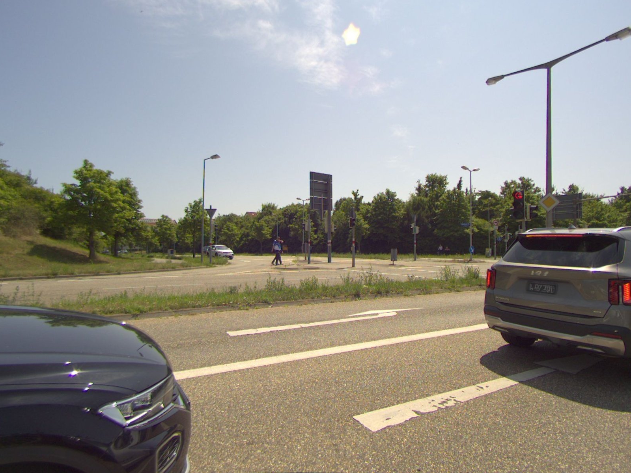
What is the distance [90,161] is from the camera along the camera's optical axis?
2866cm

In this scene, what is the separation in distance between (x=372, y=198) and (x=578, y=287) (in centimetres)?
6052

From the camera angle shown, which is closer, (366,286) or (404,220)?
(366,286)

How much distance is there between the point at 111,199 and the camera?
1157 inches

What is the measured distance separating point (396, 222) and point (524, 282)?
56371mm

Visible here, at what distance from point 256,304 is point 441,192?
55.7 meters

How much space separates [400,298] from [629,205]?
71950mm

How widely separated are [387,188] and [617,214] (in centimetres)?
3772

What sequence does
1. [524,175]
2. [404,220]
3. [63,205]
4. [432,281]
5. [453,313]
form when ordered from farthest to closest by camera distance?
[524,175]
[404,220]
[63,205]
[432,281]
[453,313]

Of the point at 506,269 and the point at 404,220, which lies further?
the point at 404,220

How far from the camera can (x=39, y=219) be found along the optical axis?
91.8 feet

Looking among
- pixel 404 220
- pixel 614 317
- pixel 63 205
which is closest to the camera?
pixel 614 317

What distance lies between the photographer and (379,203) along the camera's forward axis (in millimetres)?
61945

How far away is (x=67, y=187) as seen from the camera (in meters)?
26.8

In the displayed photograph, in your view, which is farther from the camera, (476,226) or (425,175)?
(425,175)

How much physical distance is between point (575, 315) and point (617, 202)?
86.5 meters

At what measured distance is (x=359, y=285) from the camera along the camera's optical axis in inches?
426

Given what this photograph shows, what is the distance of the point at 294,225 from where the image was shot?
216 ft

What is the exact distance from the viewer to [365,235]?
212 feet

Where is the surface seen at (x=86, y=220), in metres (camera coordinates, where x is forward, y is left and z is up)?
(27.08, 16.25, 1.12)

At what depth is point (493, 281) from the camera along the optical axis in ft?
17.2

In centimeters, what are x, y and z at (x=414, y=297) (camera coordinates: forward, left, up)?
(1002, -253, -151)

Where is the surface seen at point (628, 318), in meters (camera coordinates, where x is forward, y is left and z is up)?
(4.10, -3.23, -0.82)
